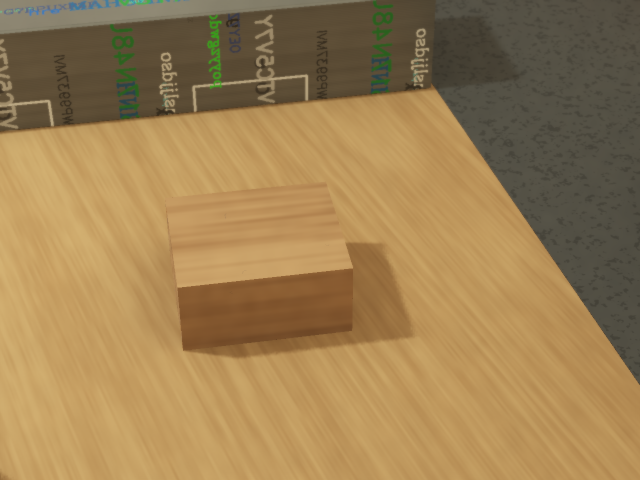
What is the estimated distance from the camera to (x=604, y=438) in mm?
324

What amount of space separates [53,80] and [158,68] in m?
0.035

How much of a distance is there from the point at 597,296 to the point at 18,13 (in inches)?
8.11

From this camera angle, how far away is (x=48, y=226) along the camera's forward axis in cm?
39.5

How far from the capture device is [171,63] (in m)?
0.433

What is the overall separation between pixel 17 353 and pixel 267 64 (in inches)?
5.61

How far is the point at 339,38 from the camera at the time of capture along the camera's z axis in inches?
17.29

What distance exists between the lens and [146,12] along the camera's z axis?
1.394 feet

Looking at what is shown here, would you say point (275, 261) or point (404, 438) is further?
point (275, 261)

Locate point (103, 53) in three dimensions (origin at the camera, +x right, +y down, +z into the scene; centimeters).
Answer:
(-7.1, -6.1, 42.6)

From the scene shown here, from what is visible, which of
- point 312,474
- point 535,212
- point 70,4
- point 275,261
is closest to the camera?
point 312,474

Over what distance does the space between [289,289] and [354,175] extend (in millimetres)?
82

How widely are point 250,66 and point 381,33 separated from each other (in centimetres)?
4.6

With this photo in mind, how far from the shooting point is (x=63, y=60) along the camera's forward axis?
0.425 metres

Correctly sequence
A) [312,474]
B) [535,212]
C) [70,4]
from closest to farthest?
[312,474] < [535,212] < [70,4]

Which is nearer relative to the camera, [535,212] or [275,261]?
[275,261]

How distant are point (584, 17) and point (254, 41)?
5.60 inches

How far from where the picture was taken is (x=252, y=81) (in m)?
0.443

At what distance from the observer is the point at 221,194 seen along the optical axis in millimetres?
370

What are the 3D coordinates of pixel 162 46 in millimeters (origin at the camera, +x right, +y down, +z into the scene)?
(-52, -64, 428)

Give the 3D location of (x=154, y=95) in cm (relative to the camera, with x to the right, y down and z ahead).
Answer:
(-5.6, -4.9, 43.9)

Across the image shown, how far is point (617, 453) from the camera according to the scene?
32.0cm
